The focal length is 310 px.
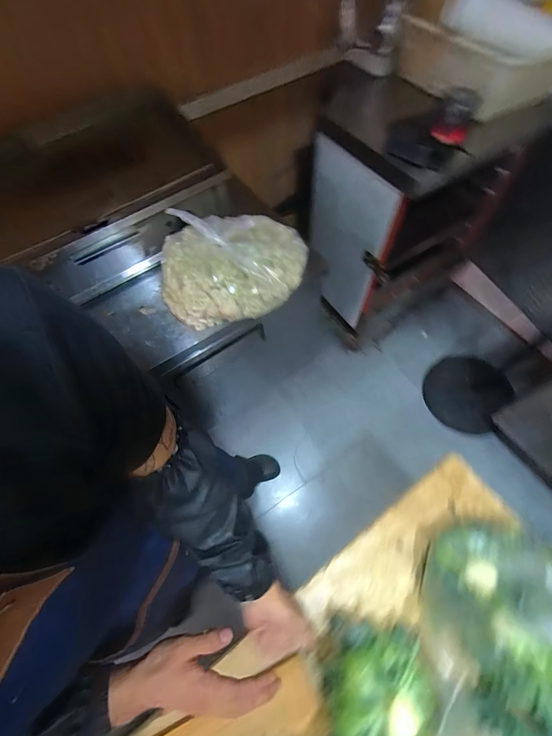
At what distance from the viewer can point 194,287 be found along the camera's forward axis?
727 millimetres

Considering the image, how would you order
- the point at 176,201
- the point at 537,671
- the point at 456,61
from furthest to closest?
the point at 456,61, the point at 176,201, the point at 537,671

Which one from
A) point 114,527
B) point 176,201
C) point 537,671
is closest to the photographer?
point 114,527

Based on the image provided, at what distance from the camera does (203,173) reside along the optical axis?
0.865m

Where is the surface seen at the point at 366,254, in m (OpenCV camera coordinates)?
(0.391, -0.490, 1.336)

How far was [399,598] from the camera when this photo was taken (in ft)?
1.987

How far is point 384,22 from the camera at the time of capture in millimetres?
1242

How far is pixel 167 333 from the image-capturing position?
0.847 metres

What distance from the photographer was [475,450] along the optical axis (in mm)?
1500

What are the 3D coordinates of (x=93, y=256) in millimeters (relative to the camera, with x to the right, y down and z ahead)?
(-479, -291, 810)

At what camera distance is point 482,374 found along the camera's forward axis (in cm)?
154.6

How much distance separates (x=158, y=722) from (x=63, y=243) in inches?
39.36

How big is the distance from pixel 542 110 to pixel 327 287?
901 millimetres

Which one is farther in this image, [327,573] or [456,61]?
[456,61]

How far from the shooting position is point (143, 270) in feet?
3.079

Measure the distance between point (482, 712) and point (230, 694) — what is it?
1.562ft

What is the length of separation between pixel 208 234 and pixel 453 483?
32.51 inches

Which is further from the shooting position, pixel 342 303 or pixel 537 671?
pixel 342 303

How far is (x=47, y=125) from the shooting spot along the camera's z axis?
926 mm

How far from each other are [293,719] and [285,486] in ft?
2.899

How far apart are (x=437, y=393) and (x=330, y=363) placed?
0.594 meters

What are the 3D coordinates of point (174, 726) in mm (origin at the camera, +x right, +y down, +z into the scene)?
(-180, 633, 545)
